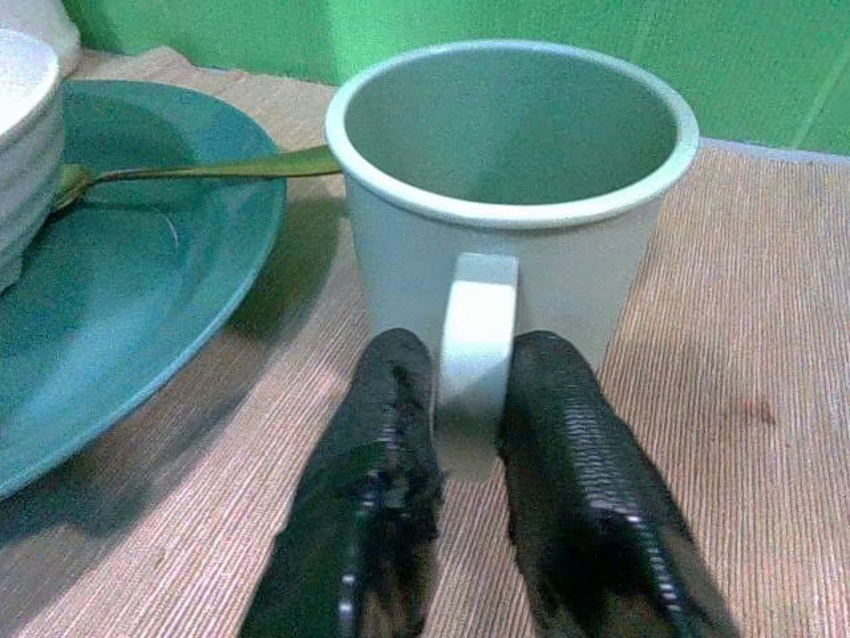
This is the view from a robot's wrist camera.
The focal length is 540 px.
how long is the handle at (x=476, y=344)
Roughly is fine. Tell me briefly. Estimated 4 cm.
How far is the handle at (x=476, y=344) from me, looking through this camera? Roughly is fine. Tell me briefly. I'd say 8 cm.
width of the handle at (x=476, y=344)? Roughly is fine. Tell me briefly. Something like 1 cm.
